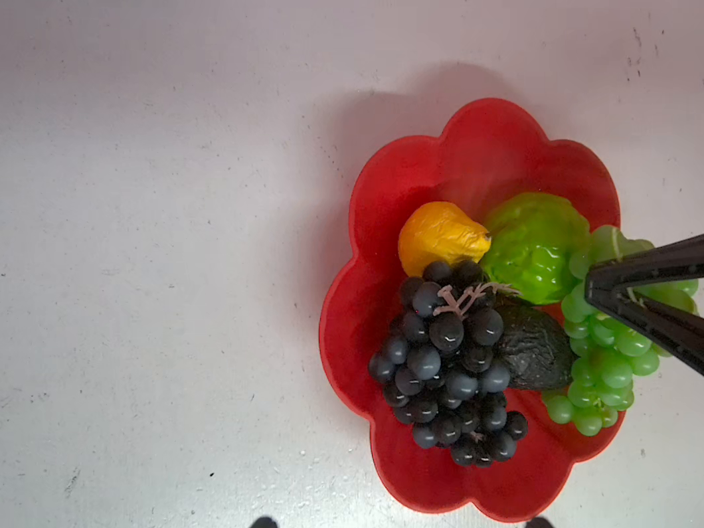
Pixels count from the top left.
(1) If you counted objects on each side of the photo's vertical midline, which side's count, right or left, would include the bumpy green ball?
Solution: right
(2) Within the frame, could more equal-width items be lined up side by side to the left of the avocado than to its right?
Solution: yes
